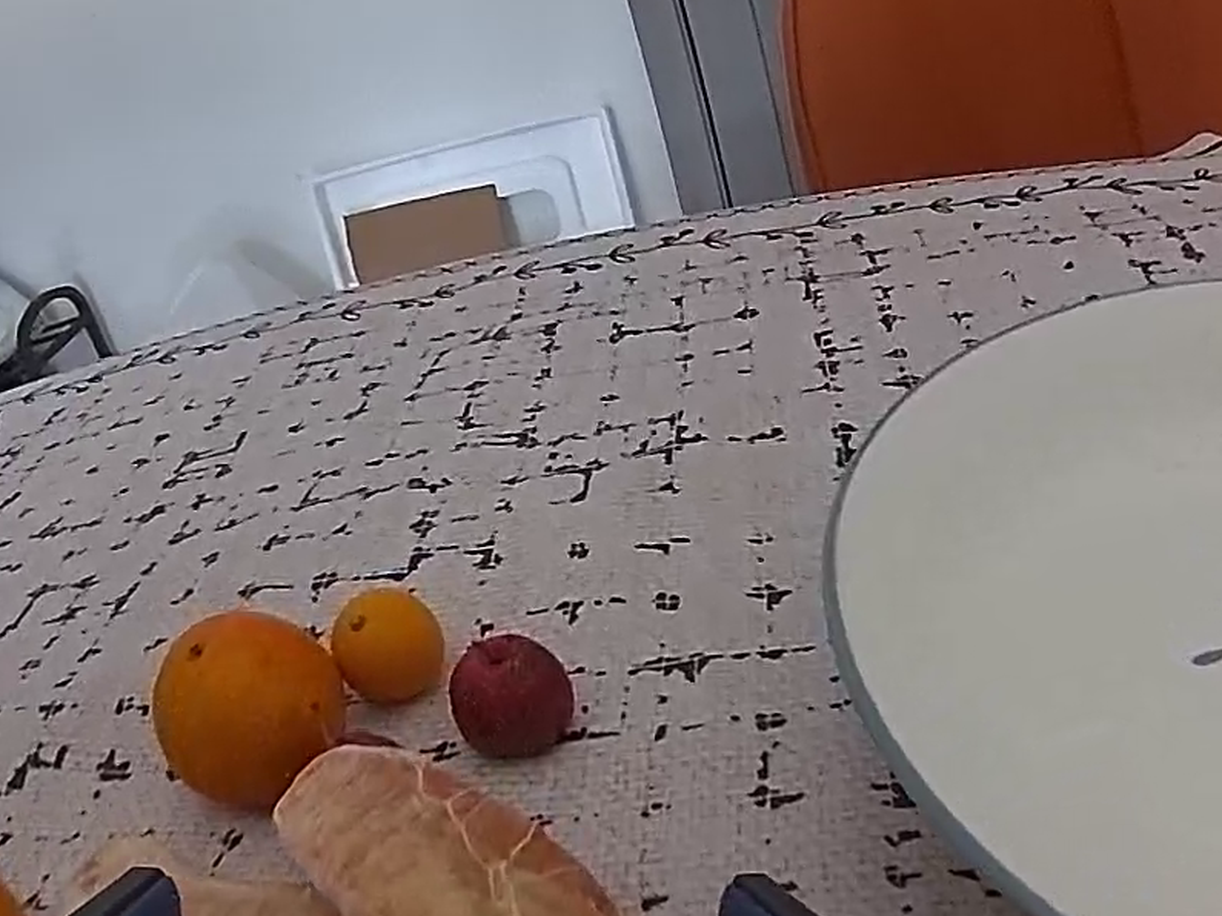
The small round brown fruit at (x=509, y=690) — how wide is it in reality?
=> approximately 2.4cm
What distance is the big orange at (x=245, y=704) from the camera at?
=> approximately 22.6cm
